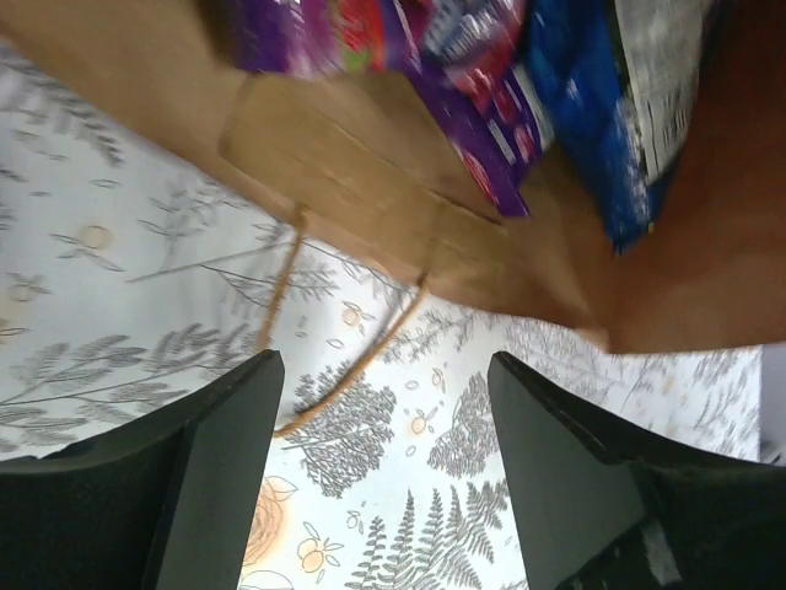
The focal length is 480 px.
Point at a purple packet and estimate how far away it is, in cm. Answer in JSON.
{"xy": [500, 141], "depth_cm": 23.9}
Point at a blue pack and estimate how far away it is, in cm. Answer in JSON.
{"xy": [612, 64], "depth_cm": 20.7}
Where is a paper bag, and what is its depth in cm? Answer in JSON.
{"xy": [350, 146], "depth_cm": 21.6}
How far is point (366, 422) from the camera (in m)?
0.23
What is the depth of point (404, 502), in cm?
25.0
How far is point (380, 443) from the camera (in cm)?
23.7
